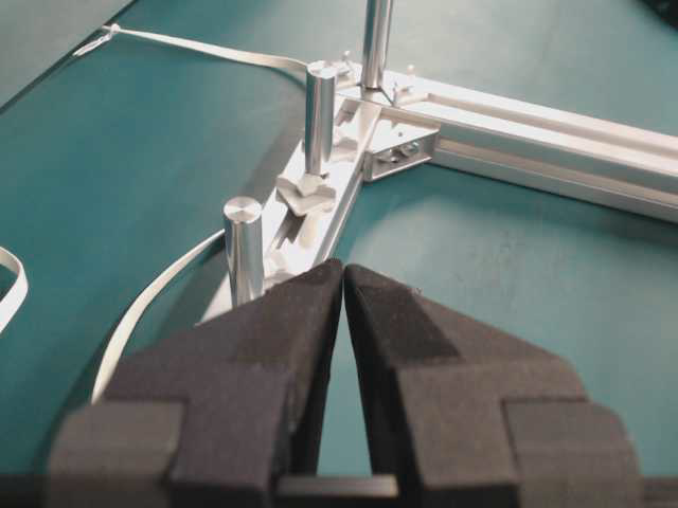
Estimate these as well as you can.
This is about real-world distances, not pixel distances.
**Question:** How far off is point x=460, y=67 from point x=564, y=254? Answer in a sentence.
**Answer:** The estimated distance from point x=460, y=67 to point x=564, y=254 is 0.158 m.

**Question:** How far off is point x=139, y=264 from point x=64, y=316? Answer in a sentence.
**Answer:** The estimated distance from point x=139, y=264 to point x=64, y=316 is 0.039 m.

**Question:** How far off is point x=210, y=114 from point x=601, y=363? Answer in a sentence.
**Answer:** The estimated distance from point x=210, y=114 to point x=601, y=363 is 0.236 m.

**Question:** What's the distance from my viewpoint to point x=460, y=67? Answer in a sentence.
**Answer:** The picture puts point x=460, y=67 at a depth of 0.418 m.

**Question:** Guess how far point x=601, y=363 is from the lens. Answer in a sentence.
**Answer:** The estimated depth of point x=601, y=363 from the camera is 0.274 m.

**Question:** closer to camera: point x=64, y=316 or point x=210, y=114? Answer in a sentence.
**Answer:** Of the two, point x=64, y=316 and point x=210, y=114, the one nearest the camera is point x=64, y=316.

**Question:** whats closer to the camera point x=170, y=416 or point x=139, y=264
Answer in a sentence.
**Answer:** Weighing point x=170, y=416 against point x=139, y=264 for camera distance, the nearer is point x=170, y=416.

